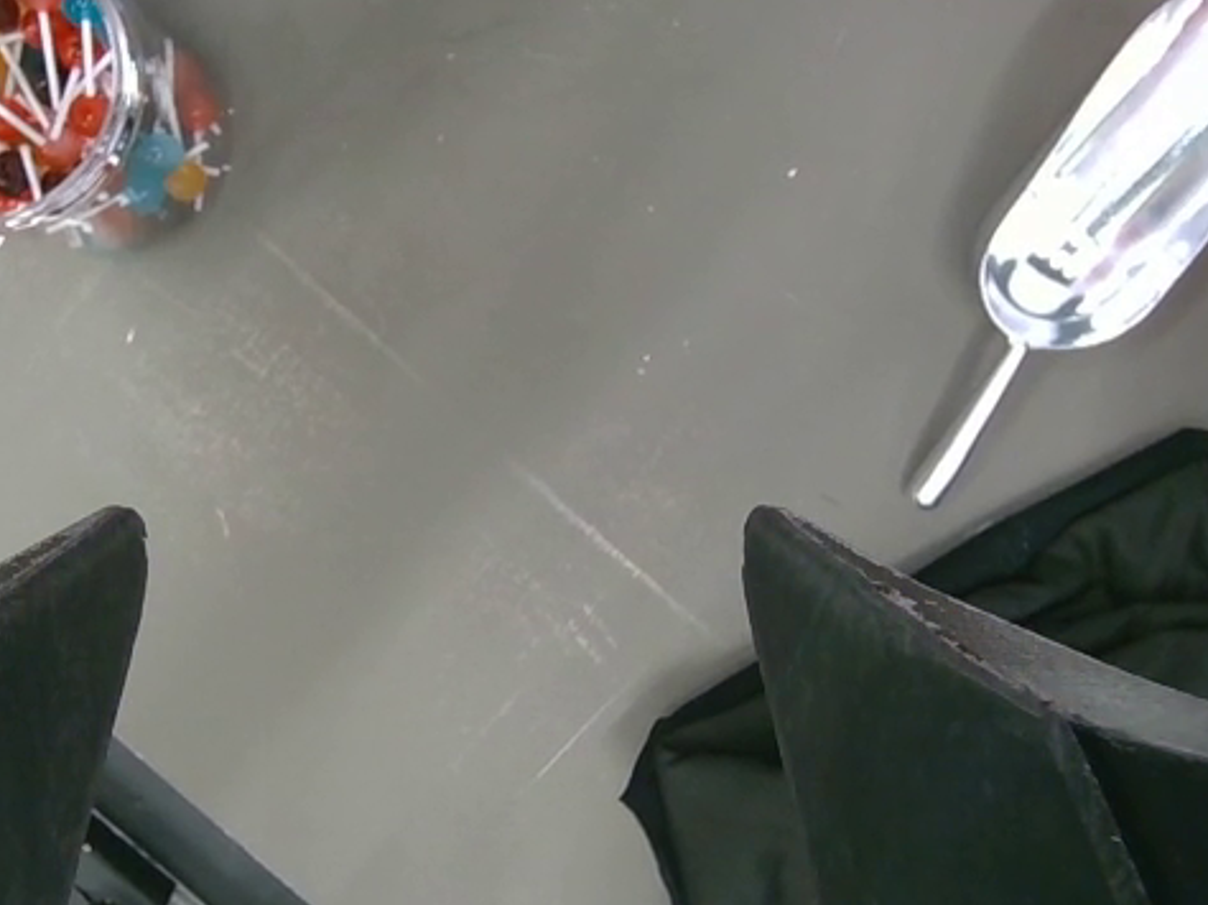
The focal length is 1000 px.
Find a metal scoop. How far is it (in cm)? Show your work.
Location: (1173, 133)
Edges: (1017, 194), (1161, 300)
Apparent size = sqrt((1161 - 1017)^2 + (300 - 194)^2) = 179 px
True size: about 5.7 cm
Depth = focal length * true size / apparent size = 1000 * 5.7 / 179 = 31.8 cm
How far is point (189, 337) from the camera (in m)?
0.373
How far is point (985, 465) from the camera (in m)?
0.359
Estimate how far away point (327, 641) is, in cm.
37.7
